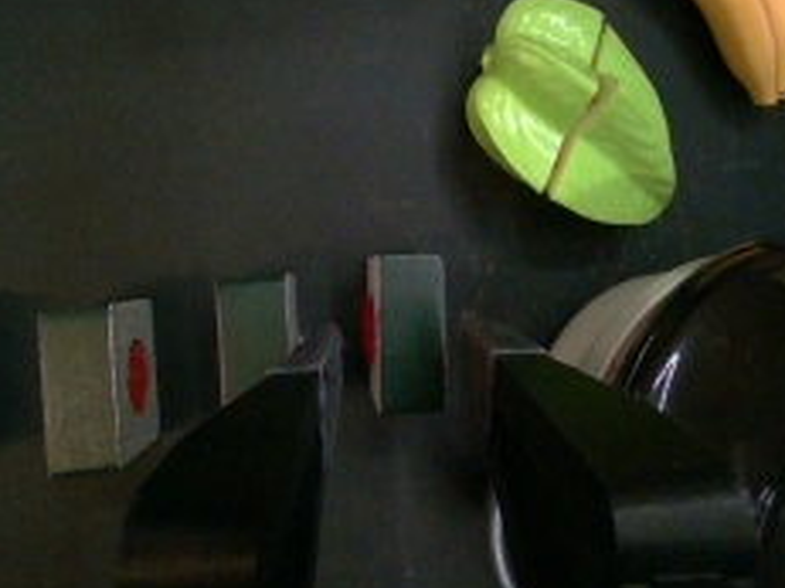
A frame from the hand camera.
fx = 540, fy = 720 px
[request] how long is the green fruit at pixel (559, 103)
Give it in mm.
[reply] My estimate is 68 mm.
